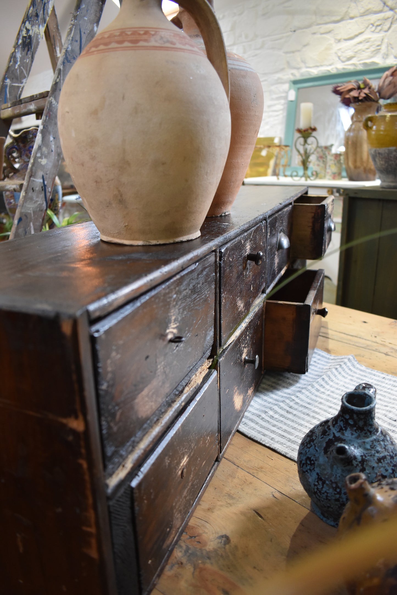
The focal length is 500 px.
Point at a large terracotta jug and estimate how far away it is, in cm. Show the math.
Pixel: (359, 144)
Edge pixels: (357, 181), (361, 103)
Apparent span = sqrt((361 - 357)^2 + (181 - 103)^2) = 78 px
Physical span: about 29.4 cm
Distance from the camera = focal length * physical span / apparent span = 500 * 29.4 / 78 = 188.5 cm
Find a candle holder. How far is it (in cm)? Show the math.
Pixel: (305, 151)
Edge pixels: (305, 179), (307, 128)
Apparent span = sqrt((307 - 305)^2 + (179 - 128)^2) = 51 px
Physical span: about 22.8 cm
Distance from the camera = focal length * physical span / apparent span = 500 * 22.8 / 51 = 223.5 cm
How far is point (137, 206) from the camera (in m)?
0.814
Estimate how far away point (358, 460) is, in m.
0.845
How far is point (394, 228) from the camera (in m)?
1.583
